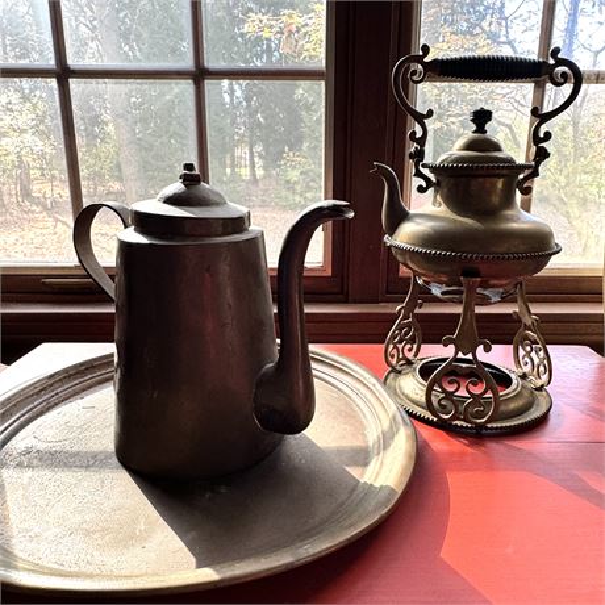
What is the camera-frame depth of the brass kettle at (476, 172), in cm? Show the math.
Edge pixels: (492, 55), (492, 298)
True size across the line of sight ≈ 25.5 cm
Size in the image = 298 − 55 = 243 px
Focal length ≈ 540 px
Depth = focal length × true size ÷ size in the image = 540 × 25.5 ÷ 243 = 56.7 cm
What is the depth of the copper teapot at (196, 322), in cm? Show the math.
Edge pixels: (192, 164), (192, 478)
True size across the line of sight ≈ 26.2 cm
Size in the image = 478 − 164 = 314 px
Depth = focal length × true size ÷ size in the image = 540 × 26.2 ÷ 314 = 45.1 cm
